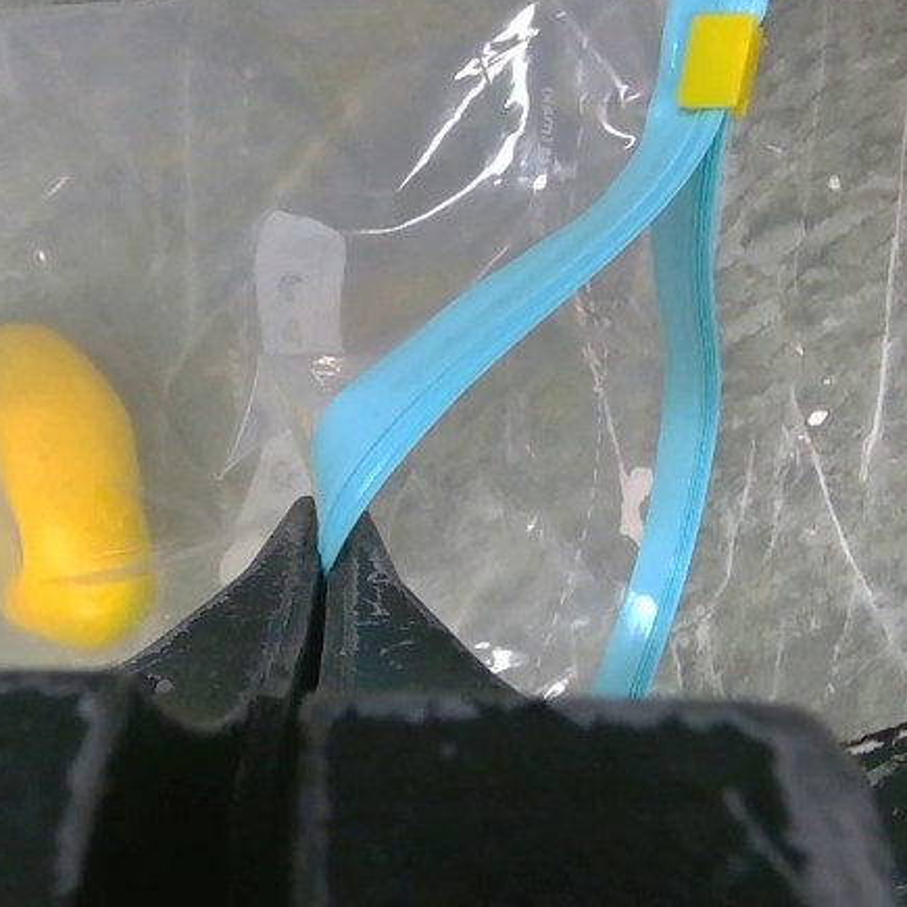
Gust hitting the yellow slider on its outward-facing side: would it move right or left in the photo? left
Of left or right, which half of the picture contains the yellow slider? right
